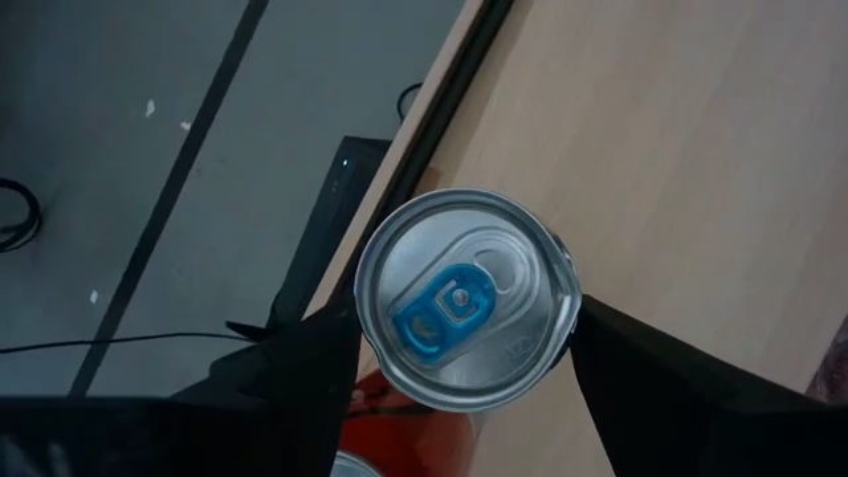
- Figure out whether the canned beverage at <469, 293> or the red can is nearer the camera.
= canned beverage
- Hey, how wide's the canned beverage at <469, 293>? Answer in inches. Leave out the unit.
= 2.0
